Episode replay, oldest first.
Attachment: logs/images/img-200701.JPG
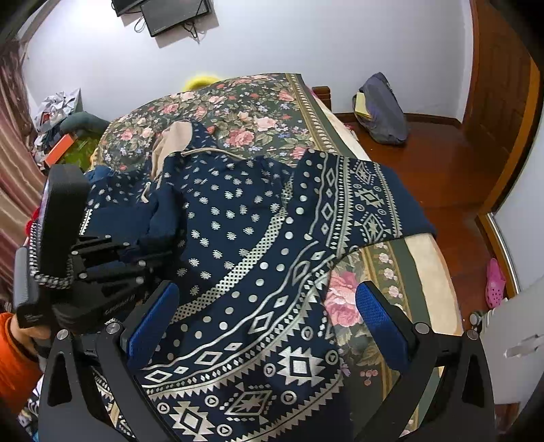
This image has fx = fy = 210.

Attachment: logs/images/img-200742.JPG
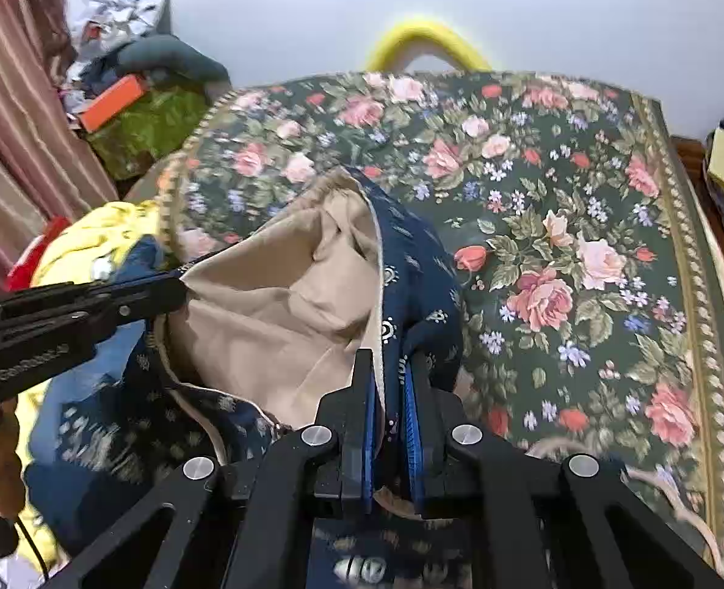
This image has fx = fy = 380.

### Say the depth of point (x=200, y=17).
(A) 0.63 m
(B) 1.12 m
B

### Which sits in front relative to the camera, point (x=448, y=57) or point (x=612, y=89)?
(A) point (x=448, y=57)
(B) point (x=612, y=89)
B

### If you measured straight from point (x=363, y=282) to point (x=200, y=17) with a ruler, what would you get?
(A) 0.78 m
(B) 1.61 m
B

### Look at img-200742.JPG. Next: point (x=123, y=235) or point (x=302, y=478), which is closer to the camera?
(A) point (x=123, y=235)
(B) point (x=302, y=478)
B

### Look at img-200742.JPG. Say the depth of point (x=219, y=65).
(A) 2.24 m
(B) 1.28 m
B

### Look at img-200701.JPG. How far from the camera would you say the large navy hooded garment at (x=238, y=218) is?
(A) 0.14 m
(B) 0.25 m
B

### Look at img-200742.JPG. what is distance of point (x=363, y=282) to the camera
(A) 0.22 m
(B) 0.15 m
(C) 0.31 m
B

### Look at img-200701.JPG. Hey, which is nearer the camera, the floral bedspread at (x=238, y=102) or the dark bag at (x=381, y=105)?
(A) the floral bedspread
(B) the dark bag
A

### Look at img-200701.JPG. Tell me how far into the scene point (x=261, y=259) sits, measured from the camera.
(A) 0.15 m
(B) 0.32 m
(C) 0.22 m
C

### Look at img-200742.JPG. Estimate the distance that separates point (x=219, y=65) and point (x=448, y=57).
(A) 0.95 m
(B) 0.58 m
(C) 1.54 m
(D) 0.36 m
A

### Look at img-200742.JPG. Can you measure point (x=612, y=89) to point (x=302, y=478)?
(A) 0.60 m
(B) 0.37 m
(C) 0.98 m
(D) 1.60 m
A

